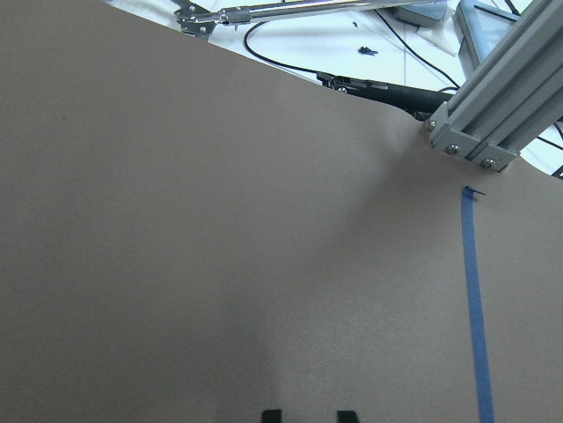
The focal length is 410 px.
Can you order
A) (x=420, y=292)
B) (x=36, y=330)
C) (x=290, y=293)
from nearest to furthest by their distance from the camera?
(x=36, y=330) → (x=290, y=293) → (x=420, y=292)

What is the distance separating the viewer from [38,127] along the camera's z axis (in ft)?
0.773

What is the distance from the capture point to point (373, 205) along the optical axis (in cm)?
27.9

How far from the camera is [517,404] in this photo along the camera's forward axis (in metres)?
0.231

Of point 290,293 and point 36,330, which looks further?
point 290,293

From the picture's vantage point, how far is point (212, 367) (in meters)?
0.195

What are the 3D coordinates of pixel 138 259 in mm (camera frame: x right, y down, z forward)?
(-74, 24, 212)

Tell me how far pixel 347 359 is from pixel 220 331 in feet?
0.225

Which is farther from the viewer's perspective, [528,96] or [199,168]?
[528,96]

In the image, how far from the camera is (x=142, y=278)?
20.7 cm

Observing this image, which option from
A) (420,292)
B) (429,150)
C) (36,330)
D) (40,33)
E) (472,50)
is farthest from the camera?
(472,50)

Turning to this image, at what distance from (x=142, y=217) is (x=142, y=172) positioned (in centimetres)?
3.1

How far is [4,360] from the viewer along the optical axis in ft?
0.564

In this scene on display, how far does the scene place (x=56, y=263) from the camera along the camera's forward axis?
0.199m

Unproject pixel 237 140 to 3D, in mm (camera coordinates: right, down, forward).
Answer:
(-30, -49, 275)

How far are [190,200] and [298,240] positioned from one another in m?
0.068

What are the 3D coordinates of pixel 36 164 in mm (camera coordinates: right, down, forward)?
(-134, -27, 224)

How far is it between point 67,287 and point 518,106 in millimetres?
305

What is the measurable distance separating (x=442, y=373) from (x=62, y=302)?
20.1 cm

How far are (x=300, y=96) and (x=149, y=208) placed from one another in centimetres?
15.3

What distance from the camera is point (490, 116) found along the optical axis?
297mm

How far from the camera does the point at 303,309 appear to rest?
22.4cm

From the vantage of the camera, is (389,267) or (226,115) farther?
(226,115)
